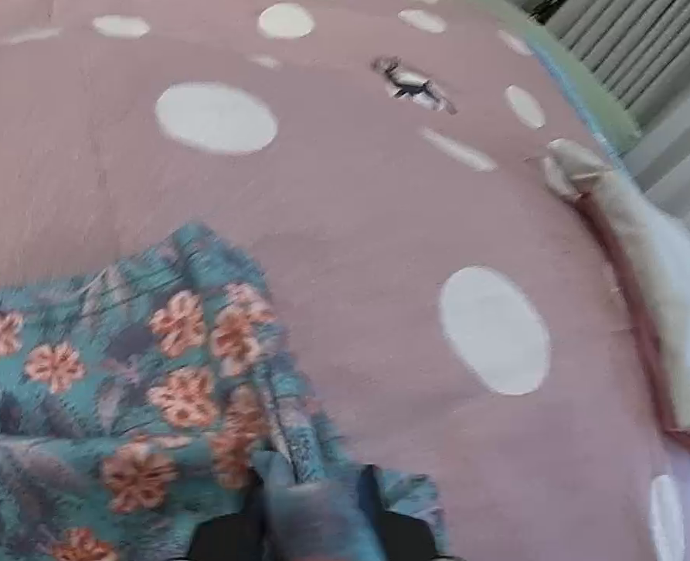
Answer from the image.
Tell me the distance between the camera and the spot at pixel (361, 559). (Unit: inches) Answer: 3 inches.
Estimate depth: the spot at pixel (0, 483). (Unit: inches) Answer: 3 inches.
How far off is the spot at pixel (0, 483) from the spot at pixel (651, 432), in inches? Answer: 13 inches.
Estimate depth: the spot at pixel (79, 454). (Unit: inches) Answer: 4 inches.
